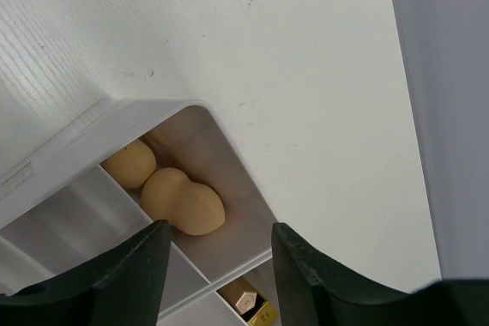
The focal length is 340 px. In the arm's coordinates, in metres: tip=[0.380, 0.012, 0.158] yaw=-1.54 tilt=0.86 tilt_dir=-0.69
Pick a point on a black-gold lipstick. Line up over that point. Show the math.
Black-gold lipstick: at (252, 304)
Going straight down, the gripper lands at: (151, 190)
Error right in the picture ≈ 0.049 m
Error up in the picture ≈ -0.079 m
Picture right, in the arm's axes = (cos(yaw), sin(yaw)) = (cos(-1.54), sin(-1.54)) = (0.031, -1.000)
Picture up, in the arm's axes = (-sin(yaw), cos(yaw)) = (1.000, 0.031)
Move = error right × picture right + error up × picture up = 0.049 × (0.031, -1.000) + (-0.079) × (1.000, 0.031) = (-0.077, -0.051) m
Goal = tip + move = (0.380, 0.012) + (-0.077, -0.051) = (0.303, -0.039) m
Distance to move = √((-0.077)² + (-0.051)²) = 0.092 m
Lined up before the move (within 0.02 m)? 0.092 ≥ 0.02, so no
